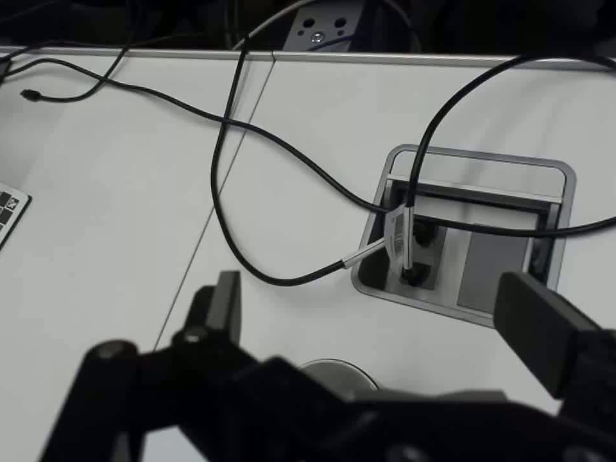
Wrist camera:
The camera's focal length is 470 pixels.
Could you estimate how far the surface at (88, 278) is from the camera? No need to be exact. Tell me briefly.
Depth: 53 cm.

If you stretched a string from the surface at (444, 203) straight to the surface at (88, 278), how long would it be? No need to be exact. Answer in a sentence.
They're about 40 cm apart.

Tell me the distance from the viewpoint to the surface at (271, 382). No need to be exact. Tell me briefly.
Roughly 9 cm.

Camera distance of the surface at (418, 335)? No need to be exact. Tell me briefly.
Roughly 40 cm.

